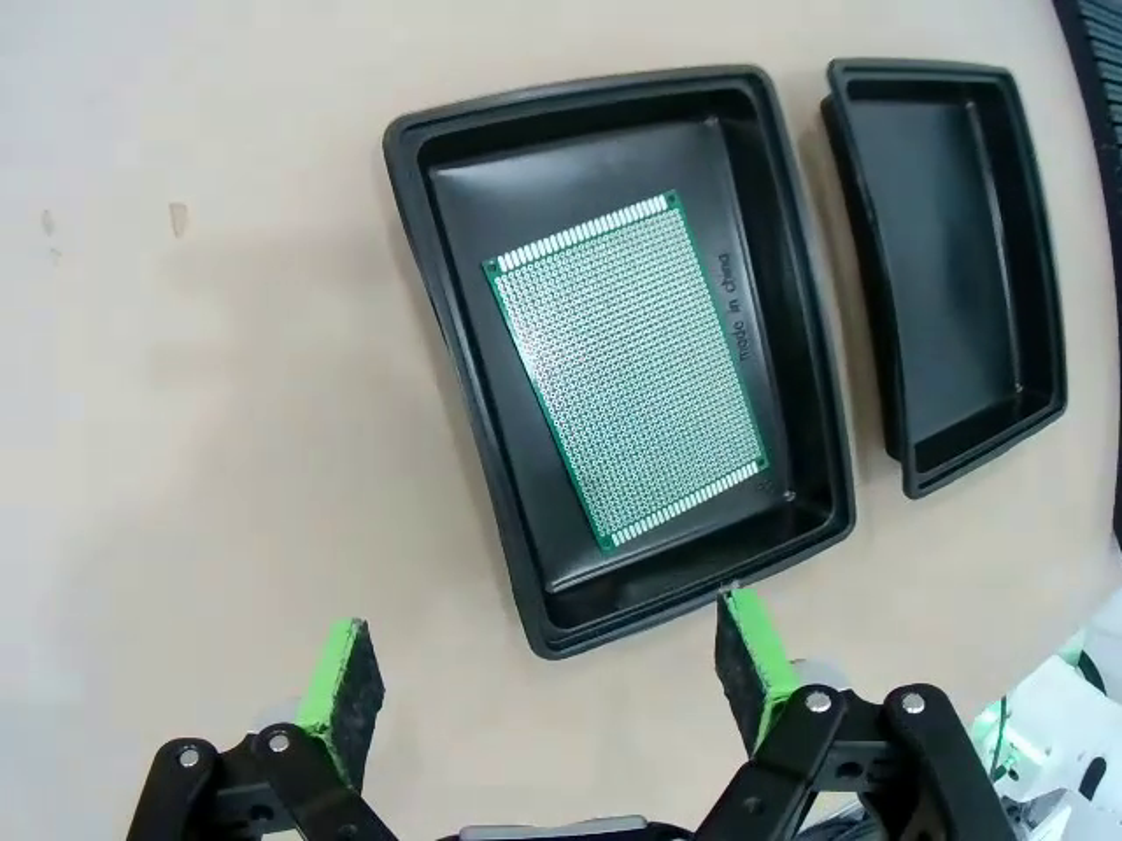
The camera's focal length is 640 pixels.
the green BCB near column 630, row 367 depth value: 23.5 centimetres.
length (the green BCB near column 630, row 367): 11.8 centimetres.
